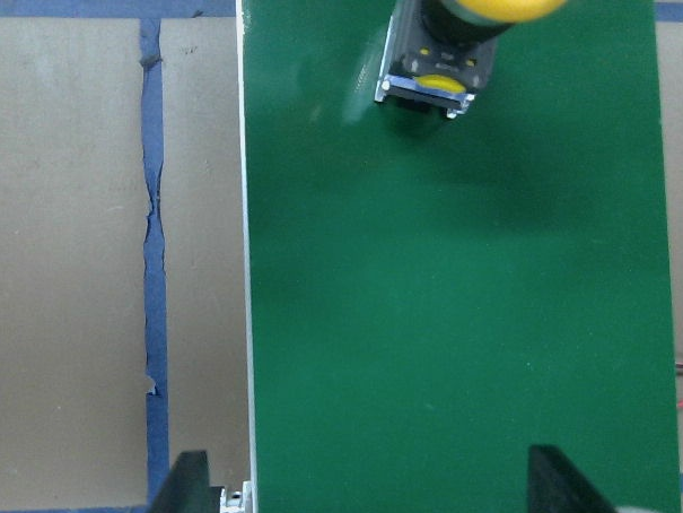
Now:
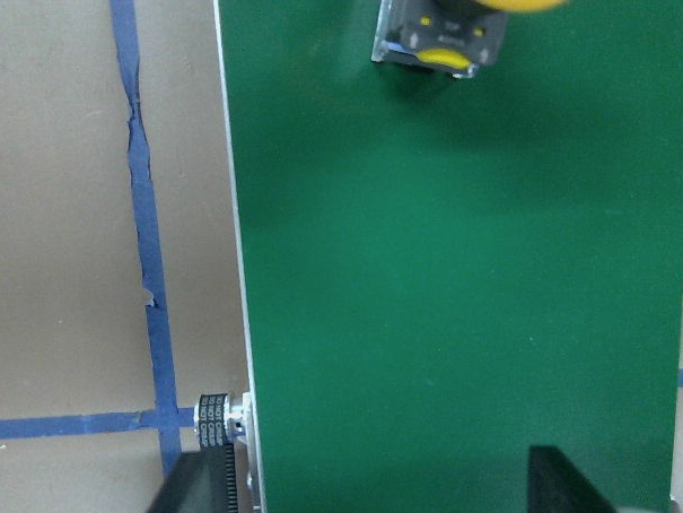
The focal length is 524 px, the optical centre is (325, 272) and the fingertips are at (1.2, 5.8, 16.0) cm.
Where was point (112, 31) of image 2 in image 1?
[140, 136]
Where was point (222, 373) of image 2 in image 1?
[219, 467]
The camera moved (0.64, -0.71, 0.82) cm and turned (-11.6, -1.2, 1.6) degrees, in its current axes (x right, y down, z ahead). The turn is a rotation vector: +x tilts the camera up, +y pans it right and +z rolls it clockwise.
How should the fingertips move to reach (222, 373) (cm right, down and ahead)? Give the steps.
Match in image 1: (219, 467)
Lens distortion: small
With the camera's turn undone = (219, 467) rotated by (11.6, 1.2, -1.6) degrees = (239, 355)
Shift in y = 355 - 373 = -18 px
Pixels from centre = 355 - 272 = 83 px
Depth = (focal length · move down - pixels from centre · move ahead) / shift = (524 · (-0.71) - 83 · 0.82) / (-18) = (-372.04 - 68.06) / (-18) = -440.1 / (-18) = 24.5 cm
Right of the camera = (x - centre x) · depth / focal length = (222 - 325) · 24.5 / 524 = -4.8 cm
Down from the camera = (y - centre y) · depth / focal length = (373 - 272) · 24.5 / 524 = 4.7 cm
From the fingertips = (right, down, depth) - fingertips = (-4.8, 4.7, 24.5) - (1.2, 5.8, 16.0) = (-6.0, -1.1, 8.5) cm
Between the fingers? no
